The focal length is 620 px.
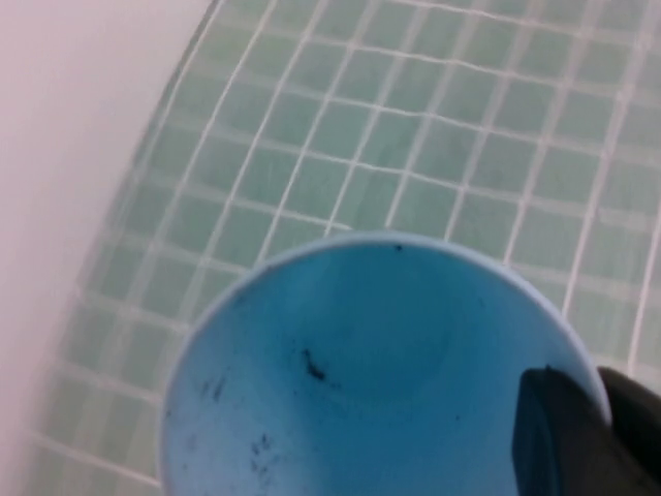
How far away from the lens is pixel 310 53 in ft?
1.598

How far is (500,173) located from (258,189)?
16.9 cm

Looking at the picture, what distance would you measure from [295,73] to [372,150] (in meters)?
0.095

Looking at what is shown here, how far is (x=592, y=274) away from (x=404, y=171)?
138 millimetres

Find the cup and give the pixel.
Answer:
[362, 371]

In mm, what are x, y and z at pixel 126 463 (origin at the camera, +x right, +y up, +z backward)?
(-133, -134, -421)

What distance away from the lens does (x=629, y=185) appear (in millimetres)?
390

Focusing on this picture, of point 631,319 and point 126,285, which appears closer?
point 631,319

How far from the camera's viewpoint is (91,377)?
1.458 feet

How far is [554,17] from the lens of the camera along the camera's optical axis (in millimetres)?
451

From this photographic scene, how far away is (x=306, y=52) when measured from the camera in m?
0.488

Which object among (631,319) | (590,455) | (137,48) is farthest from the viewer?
(137,48)

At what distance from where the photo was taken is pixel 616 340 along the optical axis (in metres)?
0.358

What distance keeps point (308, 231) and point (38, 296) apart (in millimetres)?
186

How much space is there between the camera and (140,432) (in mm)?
424

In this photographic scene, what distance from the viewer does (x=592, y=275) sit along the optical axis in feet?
1.229

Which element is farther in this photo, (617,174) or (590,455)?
(617,174)

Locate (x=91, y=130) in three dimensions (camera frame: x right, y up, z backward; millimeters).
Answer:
(-161, 90, -432)
